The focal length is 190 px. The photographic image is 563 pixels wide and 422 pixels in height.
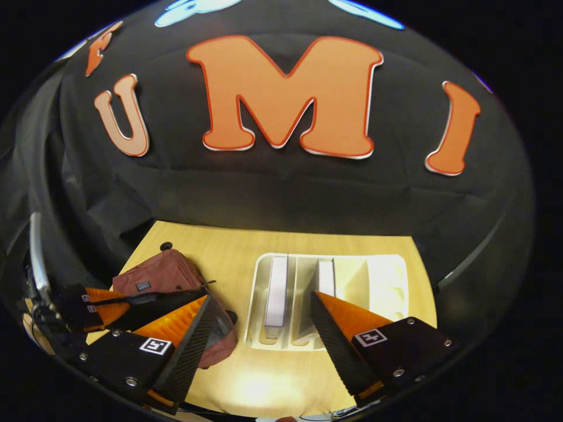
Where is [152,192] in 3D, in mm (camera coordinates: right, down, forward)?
(-416, -73, 501)

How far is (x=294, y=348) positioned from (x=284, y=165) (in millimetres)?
502

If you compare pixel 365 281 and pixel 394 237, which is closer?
pixel 365 281

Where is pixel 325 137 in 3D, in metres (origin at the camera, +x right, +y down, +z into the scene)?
(0.091, -0.165, 0.342)

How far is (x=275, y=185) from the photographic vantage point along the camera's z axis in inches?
18.29

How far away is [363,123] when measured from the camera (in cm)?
30.9

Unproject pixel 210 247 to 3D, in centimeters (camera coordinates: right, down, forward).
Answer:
(-25.0, 14.6, 61.8)

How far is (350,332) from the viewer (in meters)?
0.081

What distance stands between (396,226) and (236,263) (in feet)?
1.887

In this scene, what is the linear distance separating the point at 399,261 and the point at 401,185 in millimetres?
220

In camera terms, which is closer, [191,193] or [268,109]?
[268,109]

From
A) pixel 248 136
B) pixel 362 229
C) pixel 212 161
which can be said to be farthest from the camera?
pixel 362 229

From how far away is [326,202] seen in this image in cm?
50.4

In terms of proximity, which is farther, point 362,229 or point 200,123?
point 362,229

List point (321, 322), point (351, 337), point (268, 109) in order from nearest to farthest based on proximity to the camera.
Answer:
point (351, 337) < point (321, 322) < point (268, 109)

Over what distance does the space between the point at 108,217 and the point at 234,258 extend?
0.538 meters

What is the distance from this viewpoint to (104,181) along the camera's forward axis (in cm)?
43.1

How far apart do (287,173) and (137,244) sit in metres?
0.706

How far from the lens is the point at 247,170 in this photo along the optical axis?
43.0 cm

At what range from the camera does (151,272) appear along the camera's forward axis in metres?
0.400

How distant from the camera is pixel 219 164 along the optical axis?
41.8cm

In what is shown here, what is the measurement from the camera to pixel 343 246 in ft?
2.099

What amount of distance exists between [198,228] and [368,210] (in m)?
0.616
